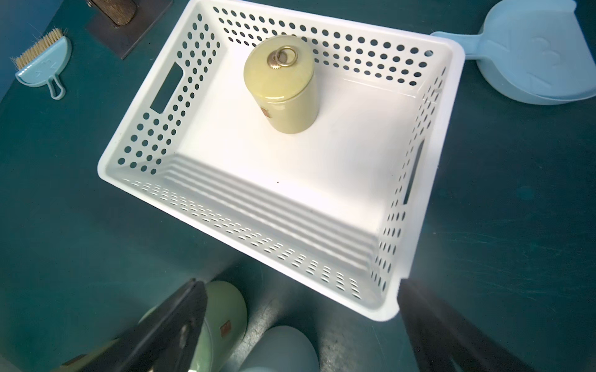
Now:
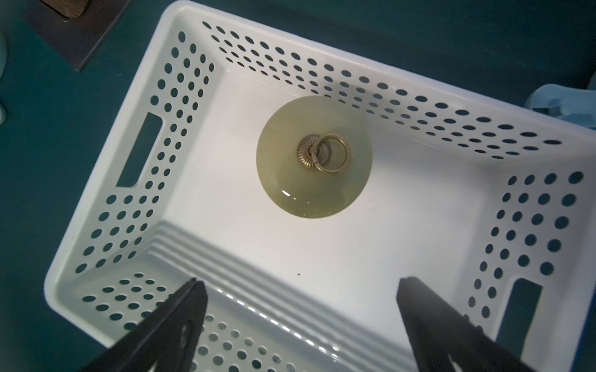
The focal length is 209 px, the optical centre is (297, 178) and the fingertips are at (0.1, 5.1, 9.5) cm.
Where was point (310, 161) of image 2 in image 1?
[275, 63]
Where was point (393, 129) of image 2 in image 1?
[344, 75]
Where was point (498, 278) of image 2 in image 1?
[411, 152]
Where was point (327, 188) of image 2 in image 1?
[285, 78]
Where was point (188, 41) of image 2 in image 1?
[203, 21]
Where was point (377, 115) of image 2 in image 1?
[331, 65]
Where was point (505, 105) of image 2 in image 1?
[395, 30]
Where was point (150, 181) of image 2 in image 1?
[171, 114]
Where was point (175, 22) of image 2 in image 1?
[195, 7]
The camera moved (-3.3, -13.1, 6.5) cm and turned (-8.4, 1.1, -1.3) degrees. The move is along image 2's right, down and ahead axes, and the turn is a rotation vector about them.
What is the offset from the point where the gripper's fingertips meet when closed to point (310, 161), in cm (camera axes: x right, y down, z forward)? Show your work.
In image 1: (275, 63)
Lens distortion: small, but non-square pixels can throw off triangulation
Estimated depth: about 13.3 cm
Right of the camera = (x - centre x) * depth / focal length = (310 - 297) * 13.3 / 209 = 0.8 cm
Down from the camera = (y - centre y) * depth / focal length = (161 - 178) * 13.3 / 209 = -1.1 cm
From the fingertips = (right, down, depth) - fingertips = (0.8, -1.1, 13.3) - (0.1, 5.1, 9.5) = (0.7, -6.2, 3.8) cm
Between the fingers? no
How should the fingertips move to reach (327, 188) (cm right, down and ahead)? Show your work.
In image 1: (285, 78)
Lens distortion: small, but non-square pixels can throw off triangulation
Estimated depth: about 13.6 cm
Right of the camera = (x - centre x) * depth / focal length = (327 - 297) * 13.6 / 209 = 2.0 cm
Down from the camera = (y - centre y) * depth / focal length = (188 - 178) * 13.6 / 209 = 0.7 cm
From the fingertips = (right, down, depth) - fingertips = (2.0, 0.7, 13.6) - (0.1, 5.1, 9.5) = (1.9, -4.4, 4.1) cm
Between the fingers? no
